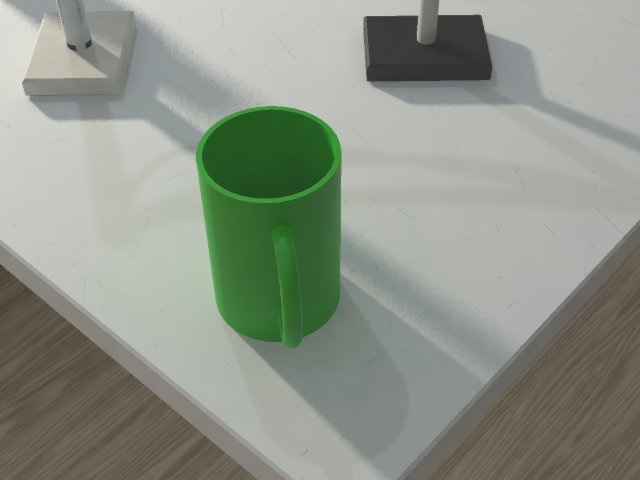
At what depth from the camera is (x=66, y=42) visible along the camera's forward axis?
70.2cm

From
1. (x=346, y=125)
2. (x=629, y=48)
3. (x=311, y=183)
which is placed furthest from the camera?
(x=629, y=48)

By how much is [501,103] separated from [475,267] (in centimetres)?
15.7

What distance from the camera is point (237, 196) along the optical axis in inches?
18.17

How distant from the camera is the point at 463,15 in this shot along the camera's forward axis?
727 mm

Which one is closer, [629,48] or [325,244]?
[325,244]

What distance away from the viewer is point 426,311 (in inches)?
21.70

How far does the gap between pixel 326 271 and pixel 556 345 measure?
107.4cm

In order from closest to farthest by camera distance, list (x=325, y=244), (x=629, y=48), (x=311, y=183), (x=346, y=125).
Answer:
(x=325, y=244)
(x=311, y=183)
(x=346, y=125)
(x=629, y=48)

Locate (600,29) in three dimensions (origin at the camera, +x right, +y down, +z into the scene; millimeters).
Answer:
(214, -161, 738)

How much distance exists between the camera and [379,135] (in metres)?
0.656

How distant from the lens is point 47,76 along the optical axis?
2.233 feet

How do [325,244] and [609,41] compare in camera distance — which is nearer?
[325,244]

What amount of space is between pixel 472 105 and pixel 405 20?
9.4cm

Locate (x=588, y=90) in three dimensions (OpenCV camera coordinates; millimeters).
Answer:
(191, -106, 687)

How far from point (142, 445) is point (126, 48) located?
825 mm

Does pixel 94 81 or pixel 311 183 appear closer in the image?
pixel 311 183

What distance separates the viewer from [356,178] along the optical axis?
2.059 ft

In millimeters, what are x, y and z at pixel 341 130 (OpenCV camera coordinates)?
(15, -75, 660)

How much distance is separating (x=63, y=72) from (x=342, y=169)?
0.215 metres

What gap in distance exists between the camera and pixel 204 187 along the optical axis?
475mm

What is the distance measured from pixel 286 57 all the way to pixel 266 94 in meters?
0.046

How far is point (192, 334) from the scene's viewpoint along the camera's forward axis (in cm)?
54.2
